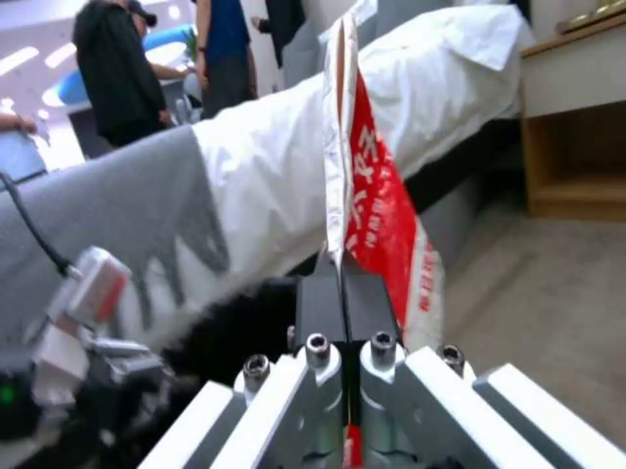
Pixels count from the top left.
- the spot at column 540, row 153 camera depth: 112 cm
- closer one (the spot at column 138, row 163, the spot at column 610, row 246): the spot at column 138, row 163
- depth at the spot at column 284, row 231: 65 cm
- the spot at column 304, row 255 camera range: 71 cm
- camera depth of the spot at column 212, row 129: 61 cm
- estimated depth of the spot at column 482, row 365: 70 cm
